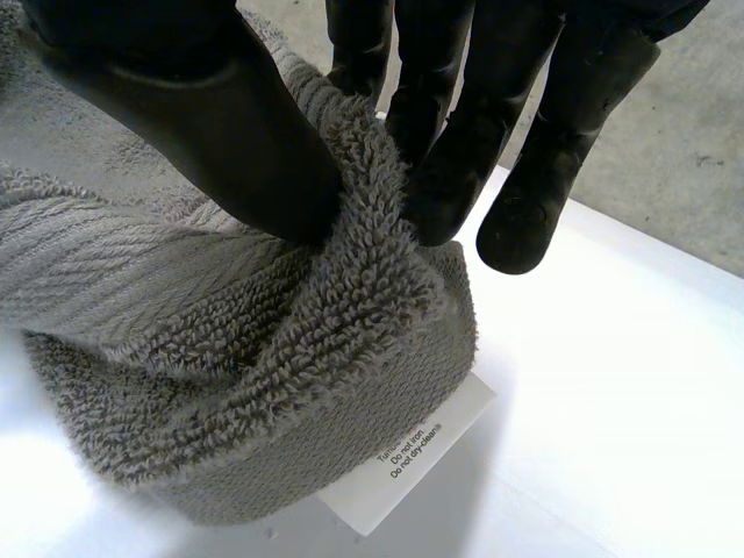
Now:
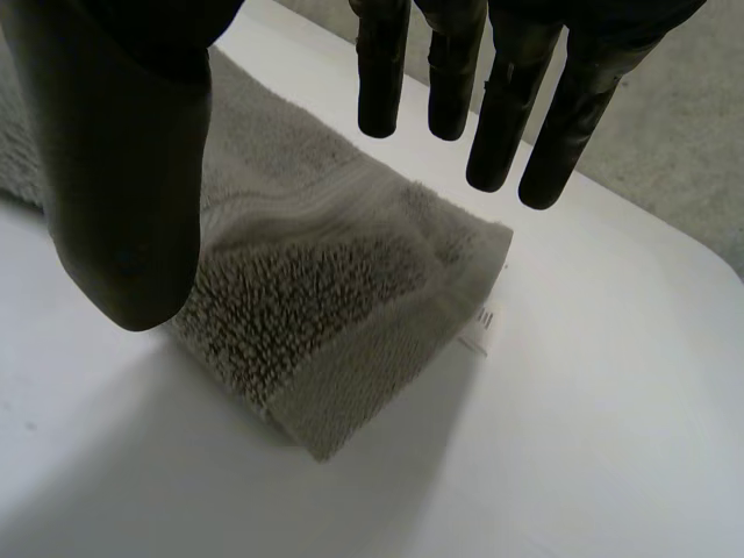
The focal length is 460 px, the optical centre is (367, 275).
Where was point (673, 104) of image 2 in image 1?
out of view
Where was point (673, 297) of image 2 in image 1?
out of view
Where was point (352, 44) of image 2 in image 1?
hidden
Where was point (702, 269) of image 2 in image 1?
out of view
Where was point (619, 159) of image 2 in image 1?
[719, 234]
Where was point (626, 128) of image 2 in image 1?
[724, 204]
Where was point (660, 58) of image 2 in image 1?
out of view
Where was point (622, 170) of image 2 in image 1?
[724, 244]
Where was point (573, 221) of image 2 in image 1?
[684, 301]
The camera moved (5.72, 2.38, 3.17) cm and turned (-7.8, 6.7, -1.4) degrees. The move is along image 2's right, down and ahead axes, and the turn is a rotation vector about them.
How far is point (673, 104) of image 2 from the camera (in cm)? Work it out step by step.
In image 1: out of view, so can't triangulate
Depth by eye ≈ 51.9 cm
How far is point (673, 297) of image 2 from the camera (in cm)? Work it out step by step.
In image 1: out of view, so can't triangulate
Depth by eye ≈ 42.7 cm
